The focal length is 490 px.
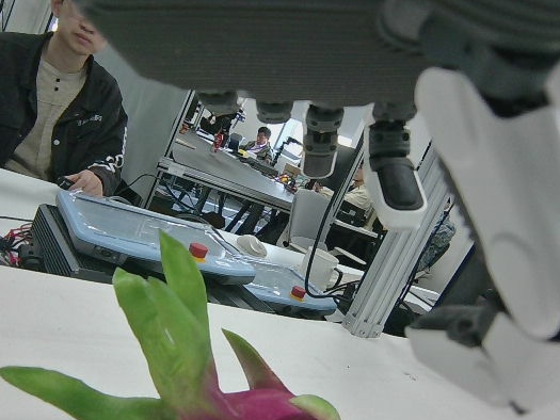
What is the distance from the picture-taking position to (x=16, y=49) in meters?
1.35

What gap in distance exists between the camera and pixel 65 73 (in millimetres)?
1436

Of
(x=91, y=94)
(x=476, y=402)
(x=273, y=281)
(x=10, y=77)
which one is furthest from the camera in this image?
(x=91, y=94)

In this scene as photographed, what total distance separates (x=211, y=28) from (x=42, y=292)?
1.554 feet

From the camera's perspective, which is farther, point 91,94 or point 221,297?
point 91,94

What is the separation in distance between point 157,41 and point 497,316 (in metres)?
0.07

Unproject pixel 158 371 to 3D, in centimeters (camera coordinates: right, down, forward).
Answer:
(-6.2, 8.3, 25.0)

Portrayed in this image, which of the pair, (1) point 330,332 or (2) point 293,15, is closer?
(2) point 293,15

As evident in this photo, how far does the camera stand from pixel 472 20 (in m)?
0.07

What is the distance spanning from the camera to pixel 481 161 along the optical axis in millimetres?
75

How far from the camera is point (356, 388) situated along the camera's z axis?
0.59 m

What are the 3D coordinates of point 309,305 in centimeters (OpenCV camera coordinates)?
(6.0, 19.2, 98.7)

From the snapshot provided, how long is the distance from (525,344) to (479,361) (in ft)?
0.04

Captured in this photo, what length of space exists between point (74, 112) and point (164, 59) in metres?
1.50

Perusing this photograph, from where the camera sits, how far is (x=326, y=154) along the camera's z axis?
0.693 ft

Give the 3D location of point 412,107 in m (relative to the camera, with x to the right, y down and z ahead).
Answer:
(0.044, -0.034, 0.164)

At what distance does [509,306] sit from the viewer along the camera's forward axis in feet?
0.25

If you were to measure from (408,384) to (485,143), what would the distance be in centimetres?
67.1

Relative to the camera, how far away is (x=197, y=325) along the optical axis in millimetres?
241

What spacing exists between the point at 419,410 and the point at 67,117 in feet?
4.14

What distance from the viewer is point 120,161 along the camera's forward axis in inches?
58.94

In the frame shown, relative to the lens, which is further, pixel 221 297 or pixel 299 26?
pixel 221 297

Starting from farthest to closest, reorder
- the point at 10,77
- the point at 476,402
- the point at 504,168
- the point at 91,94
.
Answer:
the point at 91,94
the point at 10,77
the point at 476,402
the point at 504,168
